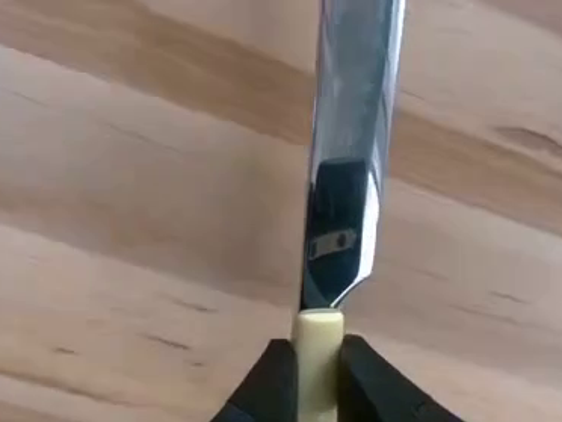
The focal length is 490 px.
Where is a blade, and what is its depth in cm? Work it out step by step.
Position in the image: (361, 23)
Edges: (311, 150), (386, 158)
Size in the image = sqrt((386 - 311)^2 + (158 - 150)^2) = 75 px
Actual size ≈ 1.5 cm
Distance = focal length * actual size / size in the image = 490 * 1.5 / 75 = 9.8 cm
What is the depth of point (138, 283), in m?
0.14
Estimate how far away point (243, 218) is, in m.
0.14
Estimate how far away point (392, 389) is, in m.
0.08
